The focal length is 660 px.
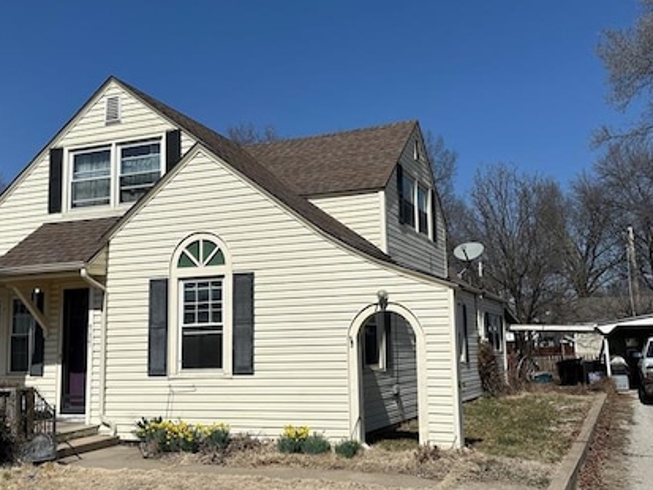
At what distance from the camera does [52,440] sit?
9381 millimetres

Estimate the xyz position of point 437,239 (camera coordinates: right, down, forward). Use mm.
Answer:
(2982, -146, 17836)

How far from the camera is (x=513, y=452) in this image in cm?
962

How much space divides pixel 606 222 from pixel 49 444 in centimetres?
4315

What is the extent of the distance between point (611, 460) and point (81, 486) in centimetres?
757

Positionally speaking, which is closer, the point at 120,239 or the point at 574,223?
the point at 120,239

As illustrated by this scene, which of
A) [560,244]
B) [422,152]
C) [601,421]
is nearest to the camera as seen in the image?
[601,421]

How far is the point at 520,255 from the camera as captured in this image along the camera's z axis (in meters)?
38.2

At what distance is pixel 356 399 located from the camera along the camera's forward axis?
32.3 feet

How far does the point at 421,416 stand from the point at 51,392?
7308 mm

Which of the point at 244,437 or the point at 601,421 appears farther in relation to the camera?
the point at 601,421

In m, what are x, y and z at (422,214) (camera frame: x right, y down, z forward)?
(2.41, -0.77, 16.56)

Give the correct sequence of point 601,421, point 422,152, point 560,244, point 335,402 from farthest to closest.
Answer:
1. point 560,244
2. point 422,152
3. point 601,421
4. point 335,402

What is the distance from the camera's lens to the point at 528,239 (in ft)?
126

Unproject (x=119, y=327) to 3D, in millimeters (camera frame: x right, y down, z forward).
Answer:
(-3549, 1425, 11385)

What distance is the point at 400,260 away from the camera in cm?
1436

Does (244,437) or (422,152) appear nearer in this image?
(244,437)

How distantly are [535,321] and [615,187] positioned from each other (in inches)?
512

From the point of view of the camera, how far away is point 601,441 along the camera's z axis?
462 inches

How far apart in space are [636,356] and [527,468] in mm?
17119

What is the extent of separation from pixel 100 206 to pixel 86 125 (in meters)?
1.77

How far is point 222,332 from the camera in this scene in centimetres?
1075

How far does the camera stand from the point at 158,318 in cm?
1106
